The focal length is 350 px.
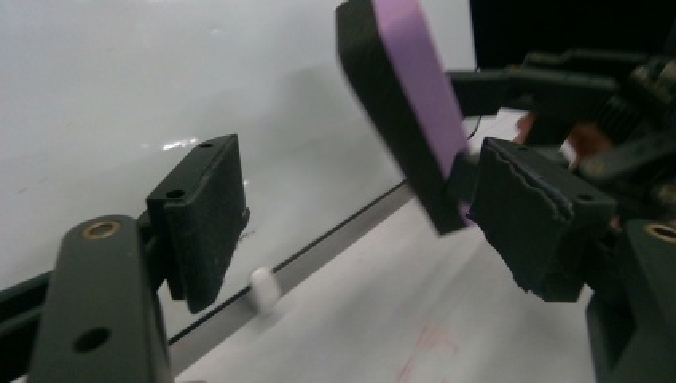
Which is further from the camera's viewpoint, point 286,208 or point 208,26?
point 286,208

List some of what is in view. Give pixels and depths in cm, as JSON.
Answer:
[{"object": "eraser", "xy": [415, 96], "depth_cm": 11.6}, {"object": "small white nub", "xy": [263, 289], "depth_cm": 18.2}]

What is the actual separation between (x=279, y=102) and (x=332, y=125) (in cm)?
3.9

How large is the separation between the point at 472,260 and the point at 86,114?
0.26 metres

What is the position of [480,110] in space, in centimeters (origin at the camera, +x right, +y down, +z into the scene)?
(7.5, -4.2, 18.1)

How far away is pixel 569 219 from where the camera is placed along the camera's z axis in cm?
7.1

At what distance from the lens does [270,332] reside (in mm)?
197

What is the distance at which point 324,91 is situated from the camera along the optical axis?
205mm

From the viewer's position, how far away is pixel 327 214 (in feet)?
0.71

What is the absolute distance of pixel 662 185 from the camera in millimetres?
121

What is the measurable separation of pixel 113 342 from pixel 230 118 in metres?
0.13

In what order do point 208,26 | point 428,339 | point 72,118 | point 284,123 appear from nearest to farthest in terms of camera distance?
point 72,118 < point 208,26 < point 284,123 < point 428,339

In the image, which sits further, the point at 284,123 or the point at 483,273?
the point at 483,273

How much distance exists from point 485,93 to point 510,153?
0.317 ft

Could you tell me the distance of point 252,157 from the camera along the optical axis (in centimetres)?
17.7

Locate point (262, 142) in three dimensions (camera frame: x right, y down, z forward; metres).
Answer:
(-0.039, -0.025, 0.180)

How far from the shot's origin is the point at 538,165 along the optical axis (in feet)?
0.28

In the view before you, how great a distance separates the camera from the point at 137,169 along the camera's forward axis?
141 millimetres
